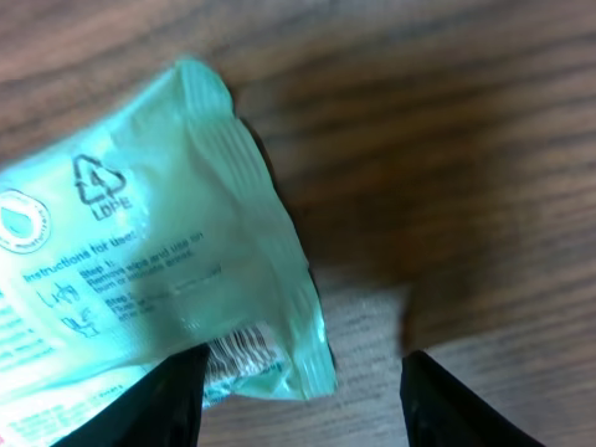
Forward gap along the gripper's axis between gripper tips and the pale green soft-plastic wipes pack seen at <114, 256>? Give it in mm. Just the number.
8
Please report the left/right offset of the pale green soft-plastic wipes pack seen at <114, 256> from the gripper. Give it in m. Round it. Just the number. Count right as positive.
-0.04
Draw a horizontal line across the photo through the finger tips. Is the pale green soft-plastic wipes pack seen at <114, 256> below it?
no
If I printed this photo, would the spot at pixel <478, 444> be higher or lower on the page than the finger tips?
lower
